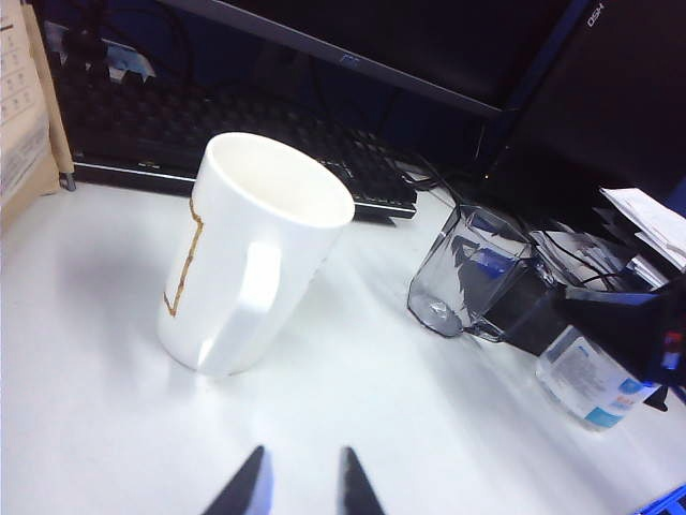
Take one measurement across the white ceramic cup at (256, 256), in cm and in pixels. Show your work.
True span ≈ 13.5 cm
Edges: (221, 376), (290, 146)
Span in pixels = sqrt((290 - 221)^2 + (376 - 146)^2) = 240 px
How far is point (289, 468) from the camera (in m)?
0.265
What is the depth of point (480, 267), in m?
0.394
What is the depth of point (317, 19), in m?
0.457
